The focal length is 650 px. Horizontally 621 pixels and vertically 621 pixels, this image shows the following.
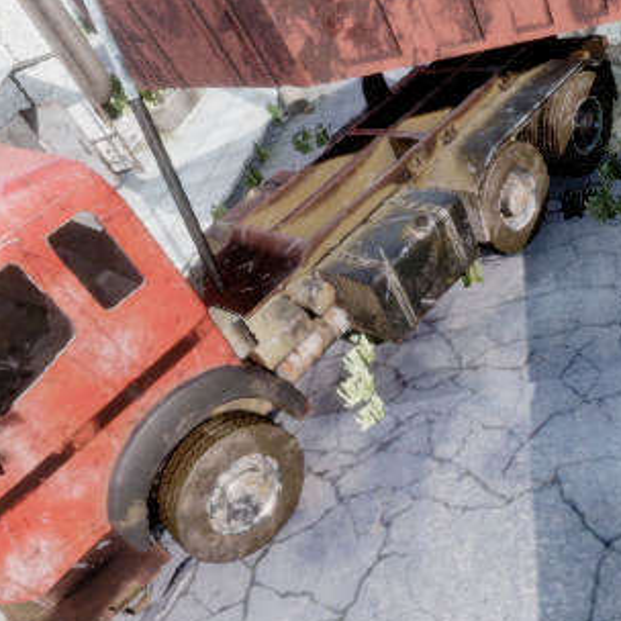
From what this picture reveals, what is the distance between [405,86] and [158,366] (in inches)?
212

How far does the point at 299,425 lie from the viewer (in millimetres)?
7157

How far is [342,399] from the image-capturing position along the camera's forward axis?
7151 millimetres

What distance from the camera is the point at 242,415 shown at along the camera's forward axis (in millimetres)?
5868

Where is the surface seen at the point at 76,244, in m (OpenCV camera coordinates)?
(-2.27, -0.67, 6.94)

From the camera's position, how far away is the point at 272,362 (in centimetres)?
612

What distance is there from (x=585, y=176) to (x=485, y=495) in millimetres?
4785

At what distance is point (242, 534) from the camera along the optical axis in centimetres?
587

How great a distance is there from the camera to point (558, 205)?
7800 millimetres

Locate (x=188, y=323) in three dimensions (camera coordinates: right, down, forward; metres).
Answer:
(-0.86, 0.10, 5.02)

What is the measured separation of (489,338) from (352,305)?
1552 mm

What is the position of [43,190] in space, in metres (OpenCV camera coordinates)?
(-1.59, -0.73, 4.28)

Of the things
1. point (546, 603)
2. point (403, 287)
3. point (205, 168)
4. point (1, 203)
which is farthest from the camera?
point (205, 168)

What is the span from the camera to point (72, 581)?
16.2ft

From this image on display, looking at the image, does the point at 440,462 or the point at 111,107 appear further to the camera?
the point at 111,107

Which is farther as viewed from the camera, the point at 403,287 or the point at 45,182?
the point at 403,287

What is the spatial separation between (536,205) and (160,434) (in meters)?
4.98

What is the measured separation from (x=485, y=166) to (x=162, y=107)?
41.8ft

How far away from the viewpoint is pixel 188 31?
5753 millimetres

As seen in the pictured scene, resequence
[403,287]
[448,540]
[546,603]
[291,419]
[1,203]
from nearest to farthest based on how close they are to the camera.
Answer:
[1,203], [546,603], [448,540], [403,287], [291,419]

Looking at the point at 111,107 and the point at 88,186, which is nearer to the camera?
the point at 88,186

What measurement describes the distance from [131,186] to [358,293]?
35.5 ft

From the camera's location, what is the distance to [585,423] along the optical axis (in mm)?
5457
